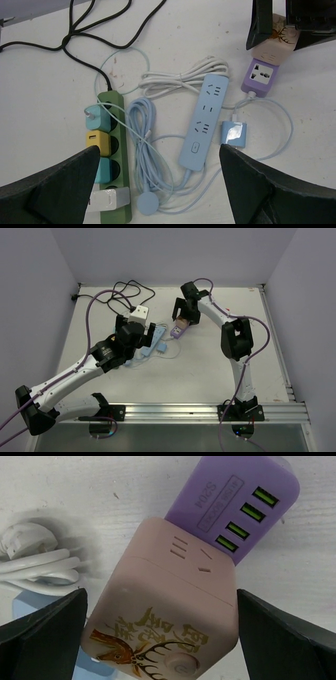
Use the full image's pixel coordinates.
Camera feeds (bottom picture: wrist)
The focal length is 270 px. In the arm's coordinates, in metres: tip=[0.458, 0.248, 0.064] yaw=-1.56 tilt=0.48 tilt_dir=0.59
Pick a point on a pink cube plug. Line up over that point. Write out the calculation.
Pink cube plug: at (164, 621)
Where the gripper would land: (160, 595)
Offset right in the picture: about 0.012 m
Offset up in the picture: about 0.013 m (measured parallel to the ground, though from here the point appears below the landing spot)
Picture right, in the arm's axes = (cos(yaw), sin(yaw)) = (cos(-1.56), sin(-1.56)) = (0.011, -1.000)
Picture up, in the arm's axes = (-sin(yaw), cos(yaw)) = (1.000, 0.011)
Move = offset right * picture right + offset up * picture up = 0.012 * (0.011, -1.000) + 0.013 * (1.000, 0.011) = (0.013, -0.012) m
Goal = tip + move = (0.458, 0.248) + (0.013, -0.012) = (0.471, 0.236) m
Distance to move = sqrt(0.013^2 + (-0.012)^2) = 0.018 m
Already lined up (within 0.02 m)? 0.018 < 0.02, so yes
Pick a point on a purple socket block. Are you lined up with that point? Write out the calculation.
Purple socket block: at (238, 498)
Where the gripper would land: (160, 595)
Offset right in the picture: about 0.036 m
Offset up in the picture: about 0.052 m
Picture right, in the arm's axes = (cos(yaw), sin(yaw)) = (cos(-1.56), sin(-1.56)) = (0.011, -1.000)
Picture up, in the arm's axes = (-sin(yaw), cos(yaw)) = (1.000, 0.011)
Move = offset right * picture right + offset up * picture up = 0.036 * (0.011, -1.000) + 0.052 * (1.000, 0.011) = (0.052, -0.035) m
Goal = tip + move = (0.458, 0.248) + (0.052, -0.035) = (0.510, 0.213) m
Distance to move = sqrt(0.052^2 + (-0.035)^2) = 0.063 m
Lined up (within 0.02 m)? 0.063 >= 0.02, so no
